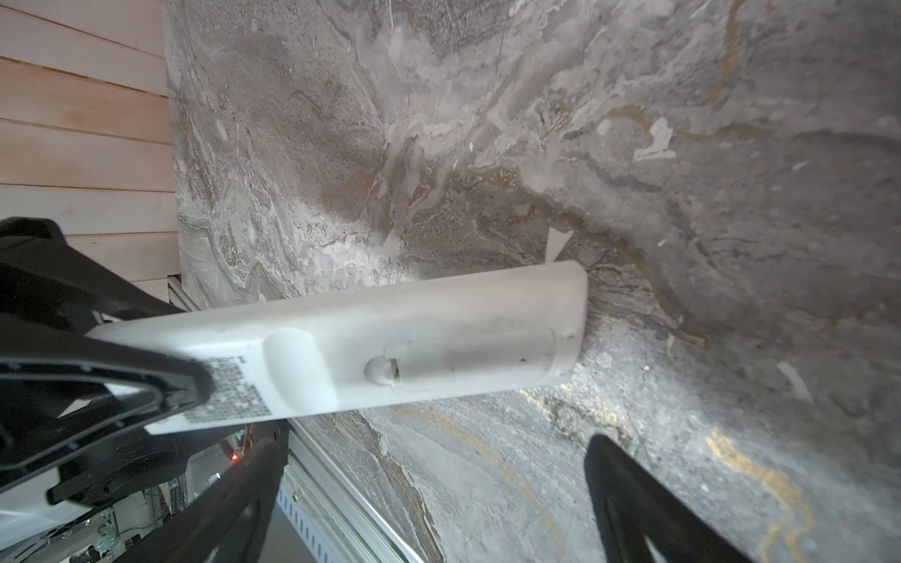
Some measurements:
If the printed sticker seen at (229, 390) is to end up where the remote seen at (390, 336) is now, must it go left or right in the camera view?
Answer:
right
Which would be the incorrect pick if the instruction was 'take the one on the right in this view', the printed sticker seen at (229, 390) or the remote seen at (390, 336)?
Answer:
the printed sticker
